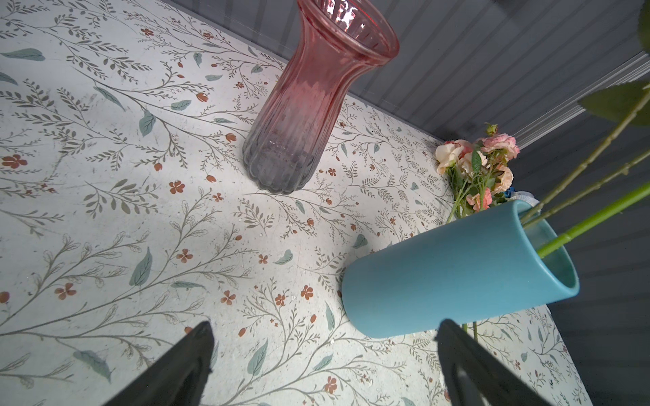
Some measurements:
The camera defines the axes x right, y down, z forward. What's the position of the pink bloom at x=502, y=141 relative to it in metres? (0.416, -0.135, 0.534)
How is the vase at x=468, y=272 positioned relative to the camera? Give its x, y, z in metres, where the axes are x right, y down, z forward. (0.110, 0.050, 0.175)
